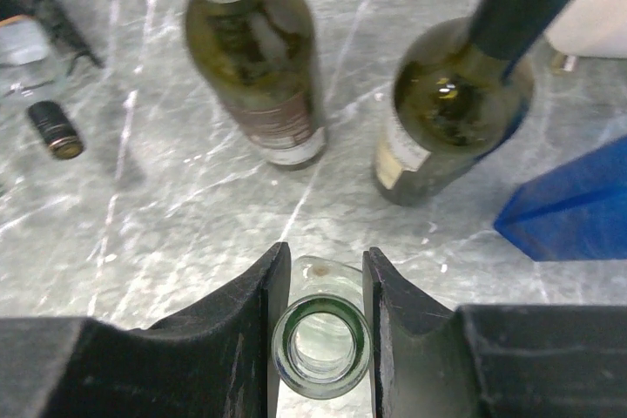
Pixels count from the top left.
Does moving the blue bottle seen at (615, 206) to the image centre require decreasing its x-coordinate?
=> Yes.
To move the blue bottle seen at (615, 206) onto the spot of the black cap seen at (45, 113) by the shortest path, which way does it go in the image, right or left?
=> Left.
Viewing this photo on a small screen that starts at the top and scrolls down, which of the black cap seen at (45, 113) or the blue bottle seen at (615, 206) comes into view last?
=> The blue bottle.
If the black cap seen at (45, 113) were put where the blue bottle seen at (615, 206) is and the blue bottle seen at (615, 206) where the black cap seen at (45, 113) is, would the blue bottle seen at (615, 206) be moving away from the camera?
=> Yes.
